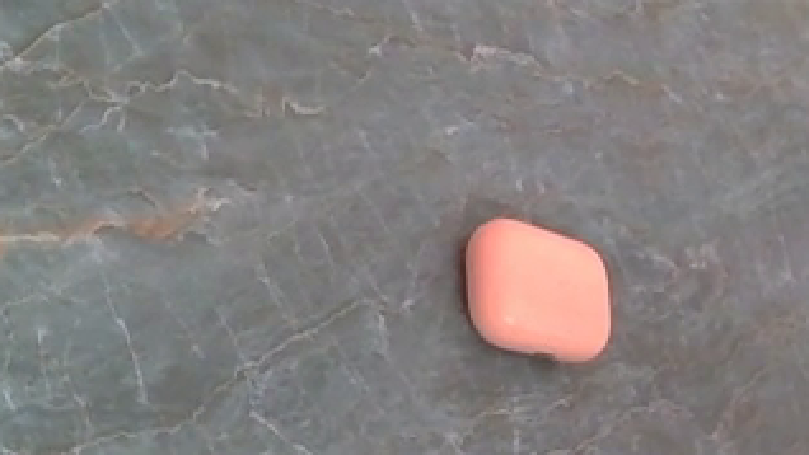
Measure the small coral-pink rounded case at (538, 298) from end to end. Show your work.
True span: about 4.3 cm
Edge pixels: (538, 227), (538, 352)
Span in the image = 352 - 227 = 125 px
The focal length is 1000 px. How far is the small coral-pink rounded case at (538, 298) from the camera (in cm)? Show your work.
Distance from the camera = focal length * true span / span in the image = 1000 * 4.3 / 125 = 34.4 cm
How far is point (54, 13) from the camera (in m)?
0.263
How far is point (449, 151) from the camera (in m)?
0.354
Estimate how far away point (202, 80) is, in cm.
28.9
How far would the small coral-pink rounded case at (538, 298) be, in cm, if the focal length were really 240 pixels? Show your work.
Distance from the camera = focal length * true span / span in the image = 240 * 4.3 / 125 = 8.3 cm
